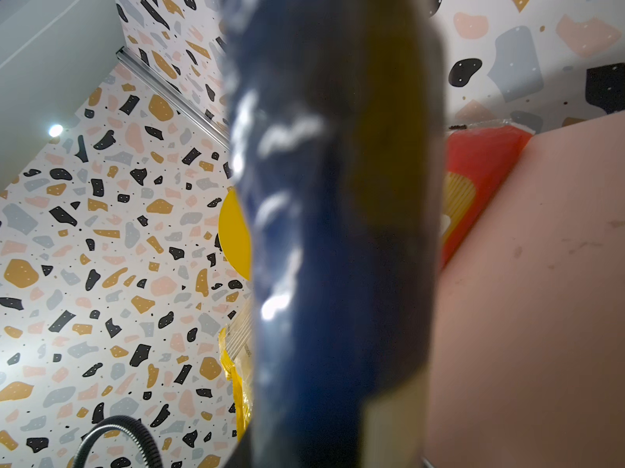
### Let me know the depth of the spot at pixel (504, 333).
123 millimetres

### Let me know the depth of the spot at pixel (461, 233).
170 millimetres

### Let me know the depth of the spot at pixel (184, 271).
779 millimetres

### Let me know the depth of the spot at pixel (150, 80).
711 millimetres

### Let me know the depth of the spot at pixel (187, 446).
771 millimetres

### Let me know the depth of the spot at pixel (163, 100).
744 millimetres

